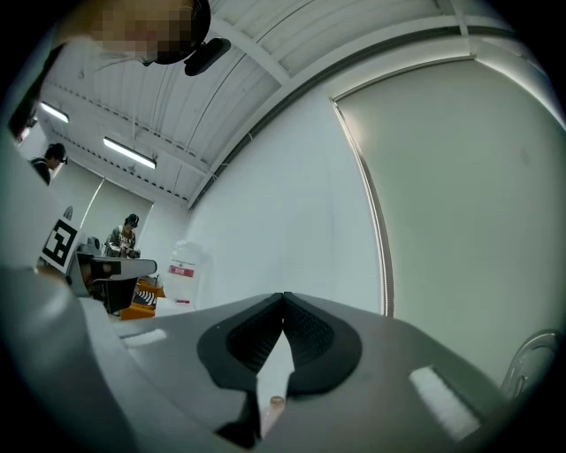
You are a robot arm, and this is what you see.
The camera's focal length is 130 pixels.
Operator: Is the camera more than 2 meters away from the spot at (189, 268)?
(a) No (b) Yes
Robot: (a)
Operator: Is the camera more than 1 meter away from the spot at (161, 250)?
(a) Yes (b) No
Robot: (a)
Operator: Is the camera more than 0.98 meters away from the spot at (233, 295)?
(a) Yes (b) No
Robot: (b)
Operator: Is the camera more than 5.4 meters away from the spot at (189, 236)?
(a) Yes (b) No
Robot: (b)
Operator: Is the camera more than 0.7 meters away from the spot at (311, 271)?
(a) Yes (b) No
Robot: (b)
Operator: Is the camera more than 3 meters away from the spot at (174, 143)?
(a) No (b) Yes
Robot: (a)
